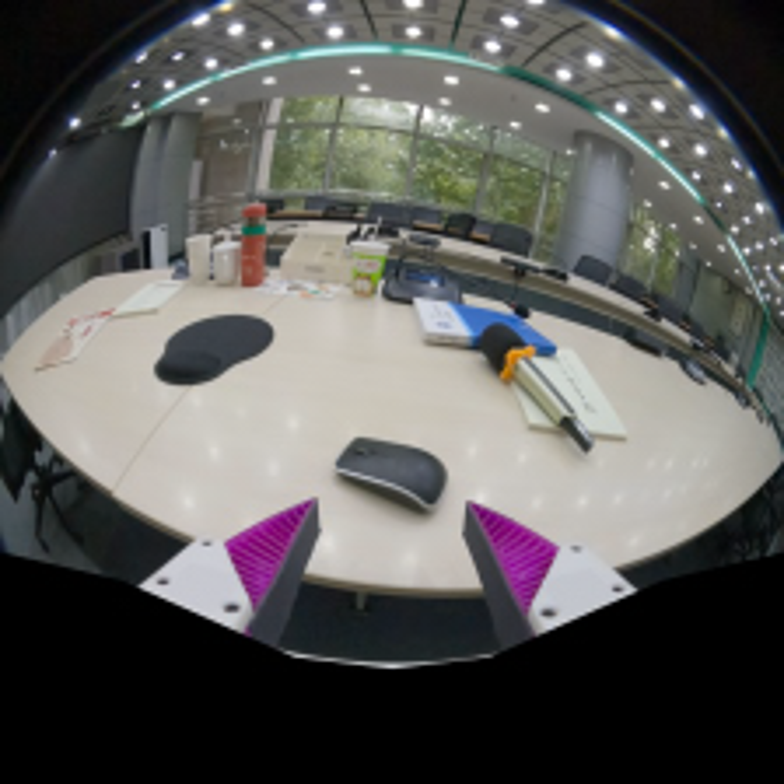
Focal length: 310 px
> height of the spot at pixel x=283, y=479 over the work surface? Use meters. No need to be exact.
0.00 meters
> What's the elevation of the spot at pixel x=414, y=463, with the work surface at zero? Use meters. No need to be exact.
0.03 meters
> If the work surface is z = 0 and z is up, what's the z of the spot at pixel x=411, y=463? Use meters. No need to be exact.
0.03 meters
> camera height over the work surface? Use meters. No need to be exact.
0.24 meters
